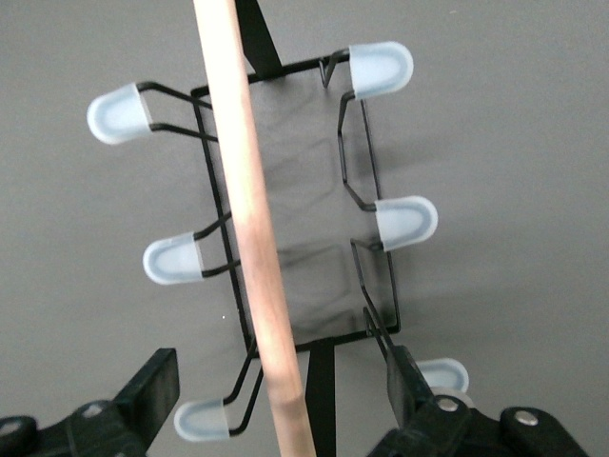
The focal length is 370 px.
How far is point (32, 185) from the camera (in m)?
0.311
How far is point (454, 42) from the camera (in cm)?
28.1
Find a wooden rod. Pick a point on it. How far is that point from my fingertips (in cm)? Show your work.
Where the fingertips would meet: pixel (284, 372), depth ~ 16.4 cm
Wooden rod: pixel (216, 14), depth ~ 11.8 cm
Forward = object depth - fingertip depth = 11.8 - 16.4 = -4.6 cm
Right of the fingertips ~ -1.9 cm
Down from the fingertips ~ -13.2 cm
Total distance = sqrt(forward**2 + right**2 + down**2) = sqrt((-4.6)**2 + (-1.9)**2 + (-13.2)**2) = 14.1 cm
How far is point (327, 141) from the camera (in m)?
0.295
